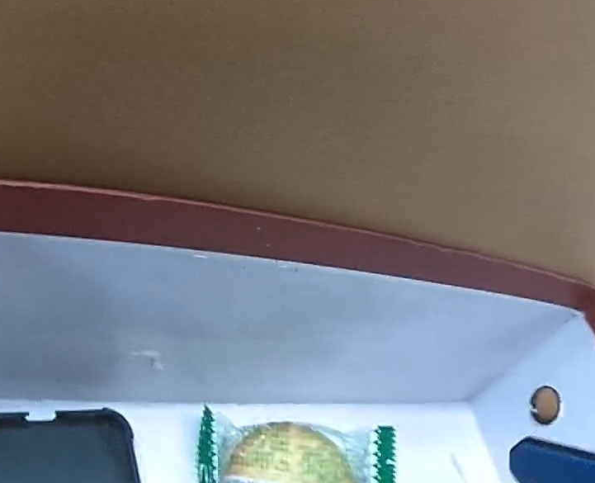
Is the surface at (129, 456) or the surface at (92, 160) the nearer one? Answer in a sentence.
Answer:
The surface at (92, 160) is nearer.
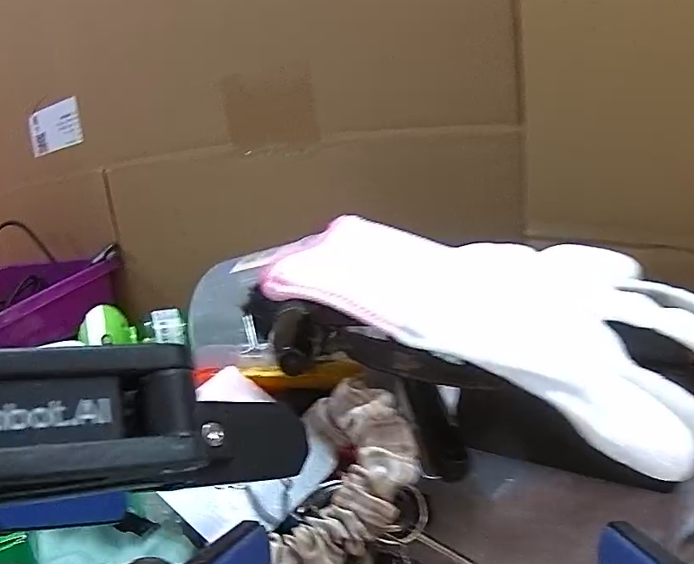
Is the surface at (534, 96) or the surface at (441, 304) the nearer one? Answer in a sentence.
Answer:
The surface at (441, 304) is nearer.
